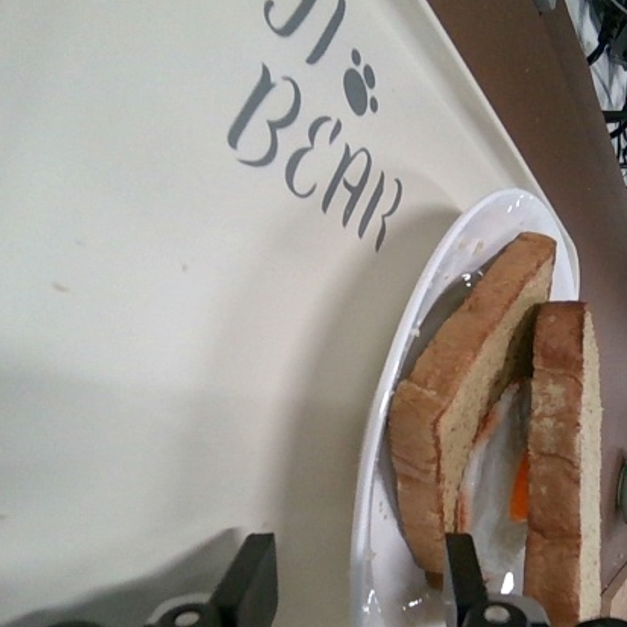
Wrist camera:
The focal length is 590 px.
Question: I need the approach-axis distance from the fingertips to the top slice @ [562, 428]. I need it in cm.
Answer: 4.4cm.

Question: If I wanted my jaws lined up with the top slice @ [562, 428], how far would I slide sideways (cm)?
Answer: 6.8cm right.

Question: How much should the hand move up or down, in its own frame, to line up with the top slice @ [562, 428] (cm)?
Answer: 2.8cm up.

